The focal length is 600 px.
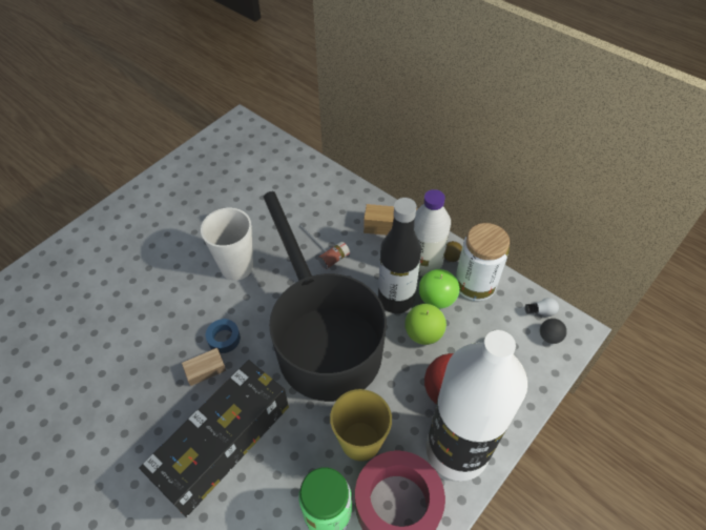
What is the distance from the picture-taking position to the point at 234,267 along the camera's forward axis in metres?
0.990

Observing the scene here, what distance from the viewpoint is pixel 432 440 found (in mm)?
799

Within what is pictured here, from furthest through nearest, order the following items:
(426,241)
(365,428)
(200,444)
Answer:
(426,241) > (365,428) > (200,444)

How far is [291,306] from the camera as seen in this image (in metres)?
0.938

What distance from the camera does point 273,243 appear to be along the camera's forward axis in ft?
3.524

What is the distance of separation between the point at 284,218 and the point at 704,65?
2229 millimetres

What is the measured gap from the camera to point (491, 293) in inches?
38.98

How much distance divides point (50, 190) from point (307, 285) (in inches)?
61.11

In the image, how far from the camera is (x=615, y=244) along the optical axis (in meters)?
1.203

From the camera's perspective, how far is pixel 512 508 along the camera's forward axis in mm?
1463

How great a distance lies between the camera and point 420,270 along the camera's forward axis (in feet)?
3.286

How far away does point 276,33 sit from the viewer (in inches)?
103.07

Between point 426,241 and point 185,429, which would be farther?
point 426,241

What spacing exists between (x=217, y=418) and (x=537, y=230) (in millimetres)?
824

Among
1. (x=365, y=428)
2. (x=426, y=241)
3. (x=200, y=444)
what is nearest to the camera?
(x=200, y=444)

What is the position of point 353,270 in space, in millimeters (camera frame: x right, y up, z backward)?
(1, -10, -1038)

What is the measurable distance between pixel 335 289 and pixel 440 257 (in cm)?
18.0

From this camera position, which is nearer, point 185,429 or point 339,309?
point 185,429

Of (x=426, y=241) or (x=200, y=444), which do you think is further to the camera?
(x=426, y=241)

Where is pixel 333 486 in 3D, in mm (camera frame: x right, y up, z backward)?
(-24, -267, -726)

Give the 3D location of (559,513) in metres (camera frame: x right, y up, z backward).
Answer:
(0.491, -0.592, -1.457)

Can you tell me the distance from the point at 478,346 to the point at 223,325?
1.525 ft

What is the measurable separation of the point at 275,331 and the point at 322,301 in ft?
0.337
